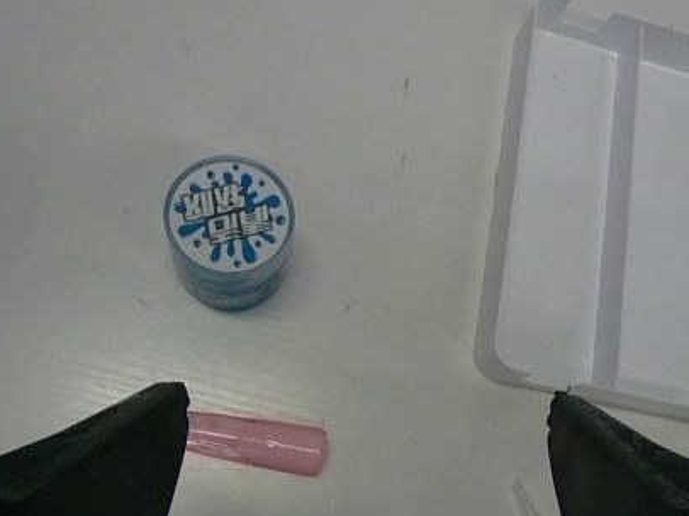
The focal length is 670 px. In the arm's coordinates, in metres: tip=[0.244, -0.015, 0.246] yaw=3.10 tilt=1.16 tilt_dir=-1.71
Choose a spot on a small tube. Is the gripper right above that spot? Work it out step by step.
Small tube: at (267, 445)
Where the gripper would land: (284, 464)
Offset right in the picture ≈ -0.010 m
Offset up in the picture ≈ 0.010 m
Picture right, in the arm's axes = (cos(yaw), sin(yaw)) = (cos(3.10), sin(3.10)) = (-0.999, 0.042)
Picture up, in the arm's axes = (-sin(yaw), cos(yaw)) = (-0.042, -0.999)
Move = offset right × picture right + offset up × picture up = -0.010 × (-0.999, 0.042) + 0.010 × (-0.042, -0.999) = (0.010, -0.010) m
Target = tip + move = (0.244, -0.015) + (0.010, -0.010) = (0.254, -0.025) m
Distance to move = √(0.010² + (-0.010)²) = 0.014 m
Lined up (within 0.02 m)? 0.014 < 0.02, so yes
